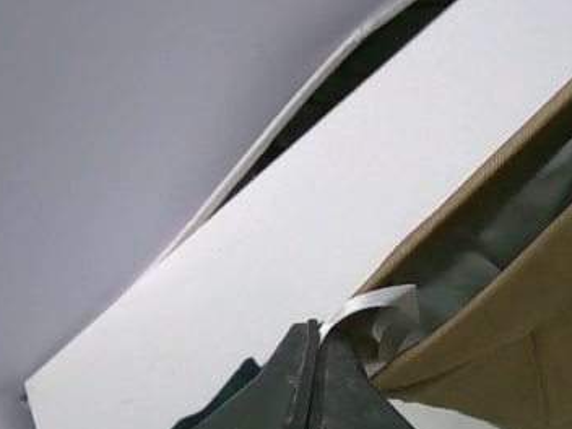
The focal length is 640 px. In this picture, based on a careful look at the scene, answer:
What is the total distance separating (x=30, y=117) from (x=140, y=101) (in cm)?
10.9

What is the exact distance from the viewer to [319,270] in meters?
0.65

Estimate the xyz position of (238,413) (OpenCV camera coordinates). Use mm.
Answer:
(-7, 28, 89)

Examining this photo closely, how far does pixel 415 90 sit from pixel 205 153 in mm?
253

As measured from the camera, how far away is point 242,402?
9.4 cm

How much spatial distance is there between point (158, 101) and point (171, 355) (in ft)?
0.89

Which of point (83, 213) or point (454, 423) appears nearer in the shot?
point (454, 423)

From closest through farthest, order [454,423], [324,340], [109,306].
[324,340] < [454,423] < [109,306]

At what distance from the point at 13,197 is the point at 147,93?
0.560 ft

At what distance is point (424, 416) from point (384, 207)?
220 millimetres

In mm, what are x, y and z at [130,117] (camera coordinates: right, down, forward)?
(-161, -100, 692)

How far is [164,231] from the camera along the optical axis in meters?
0.79

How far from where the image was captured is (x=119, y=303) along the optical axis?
0.78 meters

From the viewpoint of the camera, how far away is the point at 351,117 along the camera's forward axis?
731mm

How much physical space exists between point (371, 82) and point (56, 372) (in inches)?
19.97

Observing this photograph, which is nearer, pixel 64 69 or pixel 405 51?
pixel 64 69

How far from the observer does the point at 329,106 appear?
79.1 centimetres

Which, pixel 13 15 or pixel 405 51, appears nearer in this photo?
pixel 13 15

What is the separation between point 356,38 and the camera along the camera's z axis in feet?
2.61

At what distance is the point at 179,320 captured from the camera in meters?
0.71

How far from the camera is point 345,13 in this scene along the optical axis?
0.77 meters

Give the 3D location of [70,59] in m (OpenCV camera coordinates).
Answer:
(-0.200, -0.144, 0.627)

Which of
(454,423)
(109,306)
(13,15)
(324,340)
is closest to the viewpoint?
(324,340)
